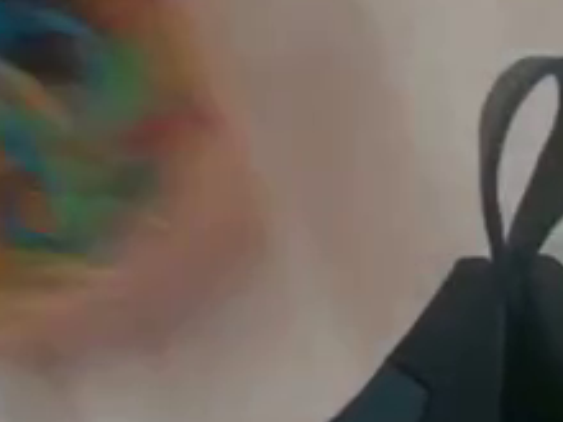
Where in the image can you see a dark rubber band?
(515, 257)

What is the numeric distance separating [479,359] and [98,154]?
0.749 feet

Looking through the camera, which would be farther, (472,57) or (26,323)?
(472,57)

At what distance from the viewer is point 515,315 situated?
0.299 ft

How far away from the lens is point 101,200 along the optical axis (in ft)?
0.95

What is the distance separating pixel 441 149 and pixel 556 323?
0.20 m

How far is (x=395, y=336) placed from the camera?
268 mm

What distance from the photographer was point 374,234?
28.0 cm

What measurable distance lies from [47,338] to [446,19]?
0.17 m

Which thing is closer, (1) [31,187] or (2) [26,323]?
(2) [26,323]

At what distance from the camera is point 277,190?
294 millimetres

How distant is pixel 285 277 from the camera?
0.933ft

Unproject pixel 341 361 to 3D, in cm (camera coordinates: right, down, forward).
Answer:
(2.0, 4.9, 27.1)

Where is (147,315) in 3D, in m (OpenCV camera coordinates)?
(-0.043, 0.035, 0.290)

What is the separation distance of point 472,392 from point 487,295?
27 millimetres

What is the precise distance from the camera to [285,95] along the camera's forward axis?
0.994ft

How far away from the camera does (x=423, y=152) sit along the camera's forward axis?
0.28 m
